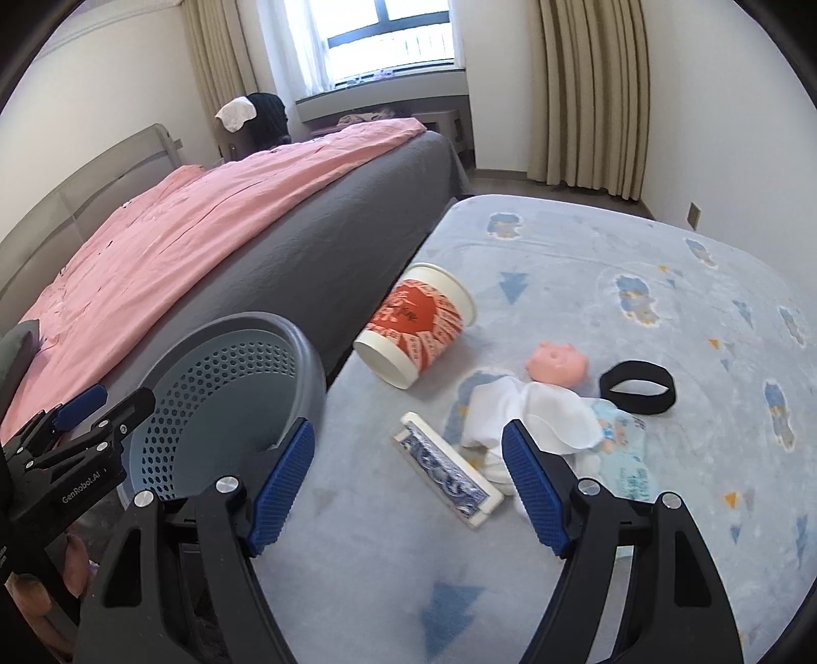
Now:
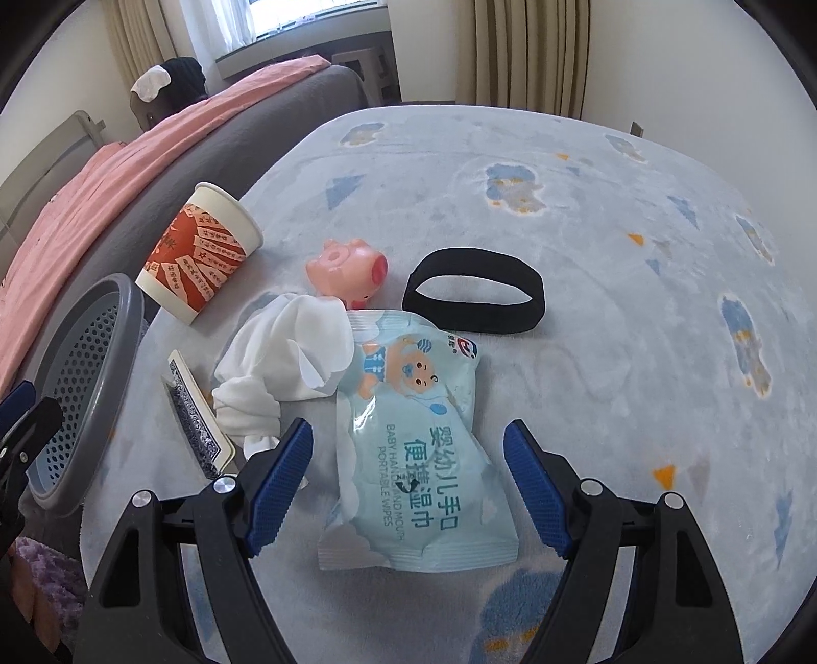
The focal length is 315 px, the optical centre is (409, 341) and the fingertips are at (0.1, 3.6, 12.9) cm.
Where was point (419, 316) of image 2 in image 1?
[612, 403]
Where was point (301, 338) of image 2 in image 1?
[538, 414]
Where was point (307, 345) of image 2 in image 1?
[544, 419]
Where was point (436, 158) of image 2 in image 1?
[577, 265]
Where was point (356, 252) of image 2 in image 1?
[570, 354]
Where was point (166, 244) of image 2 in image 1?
[404, 315]
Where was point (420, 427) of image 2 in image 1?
[633, 469]
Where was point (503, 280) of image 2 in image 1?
[658, 382]
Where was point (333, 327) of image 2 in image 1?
[574, 409]
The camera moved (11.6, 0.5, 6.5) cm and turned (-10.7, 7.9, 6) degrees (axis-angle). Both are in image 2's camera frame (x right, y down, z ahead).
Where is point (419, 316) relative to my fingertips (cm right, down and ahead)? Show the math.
Same point in image 1: (612, 403)
Lens distortion: too large to triangulate
Estimated depth ≈ 14.3 cm
Right of the camera = (x - centre x) × depth / focal length = (419 - 409) × 14.3 / 315 = 0.5 cm
Down from the camera = (y - centre y) × depth / focal length = (316 - 341) × 14.3 / 315 = -1.1 cm
Offset = (right, down, depth) - fingertips = (0.5, -1.1, 14.3) - (0.1, 3.6, 12.9) = (0.4, -4.7, 1.4) cm
Between the fingers? no
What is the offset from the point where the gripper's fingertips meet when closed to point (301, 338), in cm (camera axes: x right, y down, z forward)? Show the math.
Same point in image 1: (538, 414)
Lens distortion: too large to triangulate
Estimated depth ≈ 14.3 cm
Right of the camera ≈ -5.1 cm
Down from the camera ≈ -0.2 cm
Offset = (right, down, depth) - fingertips = (-5.1, -0.2, 14.3) - (0.1, 3.6, 12.9) = (-5.2, -3.8, 1.4) cm
Between the fingers? no
